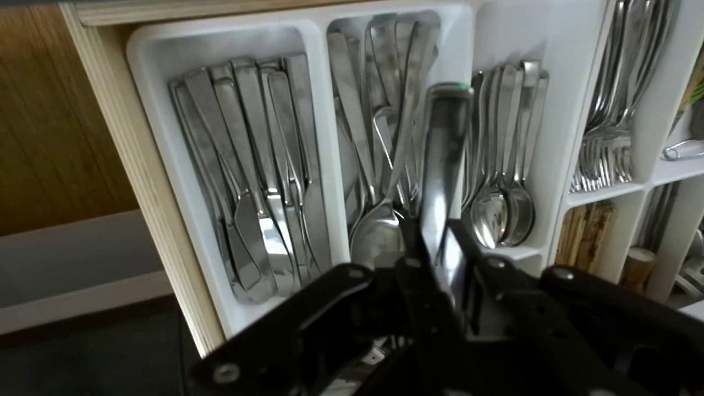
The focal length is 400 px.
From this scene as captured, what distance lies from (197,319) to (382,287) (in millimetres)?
220

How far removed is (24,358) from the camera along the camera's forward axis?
65.6 cm

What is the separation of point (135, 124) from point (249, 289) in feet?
0.679

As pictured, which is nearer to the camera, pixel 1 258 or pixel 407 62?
pixel 407 62

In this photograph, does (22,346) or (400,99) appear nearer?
(400,99)

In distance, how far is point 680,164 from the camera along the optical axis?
503 mm

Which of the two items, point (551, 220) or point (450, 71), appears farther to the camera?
point (551, 220)

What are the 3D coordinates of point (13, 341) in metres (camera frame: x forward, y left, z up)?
(0.670, 0.565, -0.236)

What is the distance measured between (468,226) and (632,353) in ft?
1.078

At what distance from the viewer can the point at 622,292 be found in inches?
4.38

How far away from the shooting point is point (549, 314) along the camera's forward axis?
9.4 centimetres

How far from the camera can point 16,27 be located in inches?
31.91

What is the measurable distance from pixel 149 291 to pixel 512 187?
63.4cm

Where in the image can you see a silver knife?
[448, 126]

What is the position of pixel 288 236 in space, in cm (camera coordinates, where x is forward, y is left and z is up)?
(37.2, 6.1, -3.4)

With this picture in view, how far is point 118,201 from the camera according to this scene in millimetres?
1018

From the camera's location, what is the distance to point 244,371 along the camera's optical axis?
0.272 feet

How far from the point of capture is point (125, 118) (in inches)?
8.52
